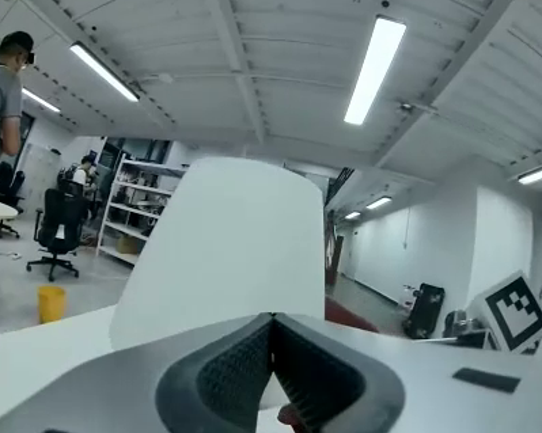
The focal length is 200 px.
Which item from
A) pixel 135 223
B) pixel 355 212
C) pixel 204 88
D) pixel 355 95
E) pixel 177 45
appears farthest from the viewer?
pixel 355 212

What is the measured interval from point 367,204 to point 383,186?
612 mm

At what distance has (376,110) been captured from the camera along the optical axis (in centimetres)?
220.0

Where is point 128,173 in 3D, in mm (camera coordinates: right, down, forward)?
(-2737, -838, 3430)

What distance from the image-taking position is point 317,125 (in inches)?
114.31

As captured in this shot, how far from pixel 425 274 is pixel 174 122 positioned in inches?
211.83

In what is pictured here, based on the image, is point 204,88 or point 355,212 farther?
point 355,212

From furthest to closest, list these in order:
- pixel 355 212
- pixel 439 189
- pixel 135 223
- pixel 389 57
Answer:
pixel 355 212, pixel 135 223, pixel 439 189, pixel 389 57

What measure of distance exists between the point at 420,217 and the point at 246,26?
13.071 feet

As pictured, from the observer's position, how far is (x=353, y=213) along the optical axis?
5.00 meters

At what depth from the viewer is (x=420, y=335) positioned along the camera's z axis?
7.717ft

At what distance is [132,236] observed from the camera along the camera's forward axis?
3.22m

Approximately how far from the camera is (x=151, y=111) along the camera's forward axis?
10.160 ft

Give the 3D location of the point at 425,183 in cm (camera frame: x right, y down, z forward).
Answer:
(293.6, -61.8, 334.3)

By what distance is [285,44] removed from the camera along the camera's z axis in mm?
1637

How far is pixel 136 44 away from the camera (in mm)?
1754

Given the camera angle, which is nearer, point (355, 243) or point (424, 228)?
point (424, 228)

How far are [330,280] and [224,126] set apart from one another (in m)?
4.09

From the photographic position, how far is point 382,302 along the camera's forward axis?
3.84 m

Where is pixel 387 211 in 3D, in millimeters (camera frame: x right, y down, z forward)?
(2905, -135, 4714)

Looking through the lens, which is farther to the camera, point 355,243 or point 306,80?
point 355,243

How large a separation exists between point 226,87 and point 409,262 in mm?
4248

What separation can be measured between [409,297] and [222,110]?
436.1 centimetres
